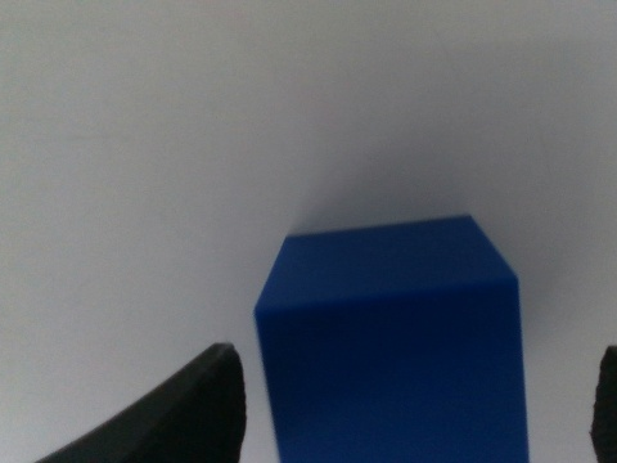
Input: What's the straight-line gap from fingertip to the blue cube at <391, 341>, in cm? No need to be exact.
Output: About 1 cm.
